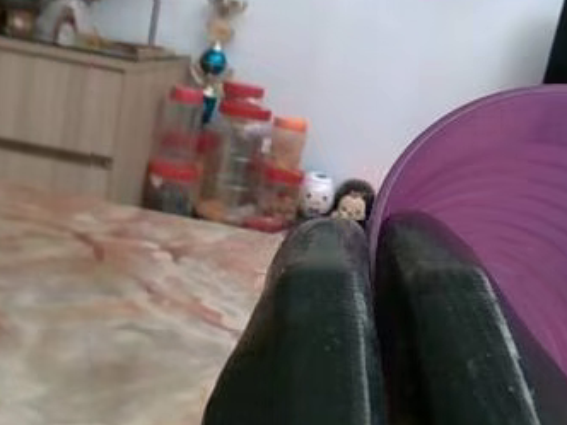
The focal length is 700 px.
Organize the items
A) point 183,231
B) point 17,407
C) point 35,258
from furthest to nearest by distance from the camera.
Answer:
point 183,231, point 35,258, point 17,407

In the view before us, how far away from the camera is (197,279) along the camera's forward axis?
710 mm

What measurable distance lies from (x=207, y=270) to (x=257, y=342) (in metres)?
0.680

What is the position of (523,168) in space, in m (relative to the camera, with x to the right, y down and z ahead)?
(0.044, -0.008, 0.128)

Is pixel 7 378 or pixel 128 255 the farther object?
pixel 128 255

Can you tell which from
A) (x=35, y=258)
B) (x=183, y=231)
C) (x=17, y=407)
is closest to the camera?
(x=17, y=407)

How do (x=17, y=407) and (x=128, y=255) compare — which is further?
(x=128, y=255)

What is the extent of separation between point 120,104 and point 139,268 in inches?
20.69

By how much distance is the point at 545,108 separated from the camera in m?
0.113

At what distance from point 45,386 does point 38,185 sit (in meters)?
0.802

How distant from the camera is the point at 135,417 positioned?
446 mm

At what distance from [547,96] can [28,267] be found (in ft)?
2.011

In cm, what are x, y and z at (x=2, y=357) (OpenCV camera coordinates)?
(-19.1, 9.9, 48.7)

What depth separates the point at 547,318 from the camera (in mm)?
139

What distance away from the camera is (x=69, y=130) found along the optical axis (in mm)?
1175

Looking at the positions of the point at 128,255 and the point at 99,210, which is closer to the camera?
the point at 128,255

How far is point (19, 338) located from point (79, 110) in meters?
0.715

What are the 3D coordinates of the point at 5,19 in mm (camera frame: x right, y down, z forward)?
(-468, -326, 1190)

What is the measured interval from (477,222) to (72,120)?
1.114 metres

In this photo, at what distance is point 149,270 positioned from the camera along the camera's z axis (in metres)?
0.706

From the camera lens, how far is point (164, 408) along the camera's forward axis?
1.512ft

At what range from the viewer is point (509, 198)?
0.436 feet

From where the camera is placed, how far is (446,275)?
7.1 centimetres
